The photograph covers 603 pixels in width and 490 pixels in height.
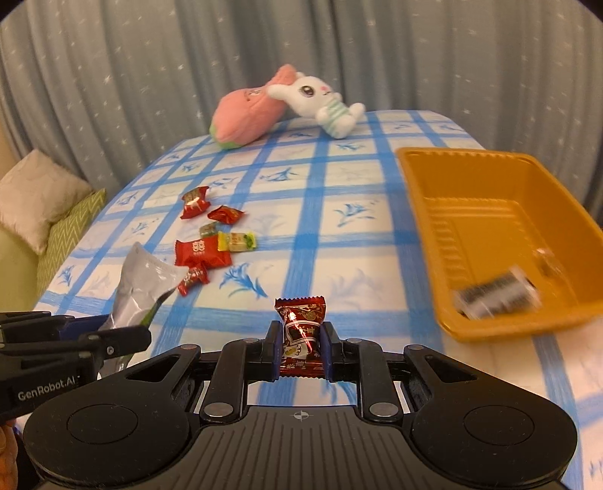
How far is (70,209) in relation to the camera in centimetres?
88.5

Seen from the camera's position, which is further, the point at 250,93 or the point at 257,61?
the point at 257,61

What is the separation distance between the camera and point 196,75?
26.99 inches

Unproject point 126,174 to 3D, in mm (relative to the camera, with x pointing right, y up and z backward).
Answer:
(-706, 355, -960)

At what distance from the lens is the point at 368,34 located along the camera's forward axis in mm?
531

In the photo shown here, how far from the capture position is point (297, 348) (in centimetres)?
13.0

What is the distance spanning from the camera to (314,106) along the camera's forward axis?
0.49 metres

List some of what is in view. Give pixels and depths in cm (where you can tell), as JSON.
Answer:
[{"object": "orange tray", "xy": [426, 211], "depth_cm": 22.4}, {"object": "dark red candy", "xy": [301, 331], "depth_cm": 13.5}, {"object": "cushion", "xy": [34, 196]}]

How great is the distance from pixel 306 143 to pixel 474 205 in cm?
35.9

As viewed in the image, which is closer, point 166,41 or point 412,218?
point 412,218

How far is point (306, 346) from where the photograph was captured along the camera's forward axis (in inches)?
5.11

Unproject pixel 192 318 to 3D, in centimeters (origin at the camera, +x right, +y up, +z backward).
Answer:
(-10.7, -5.7, -26.6)

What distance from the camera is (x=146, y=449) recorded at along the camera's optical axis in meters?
0.04

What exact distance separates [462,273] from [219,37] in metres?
0.85

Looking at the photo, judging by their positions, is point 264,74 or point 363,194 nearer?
point 363,194

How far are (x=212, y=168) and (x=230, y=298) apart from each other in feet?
1.21

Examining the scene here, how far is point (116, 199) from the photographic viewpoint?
1.790 ft

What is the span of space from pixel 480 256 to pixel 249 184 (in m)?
0.35
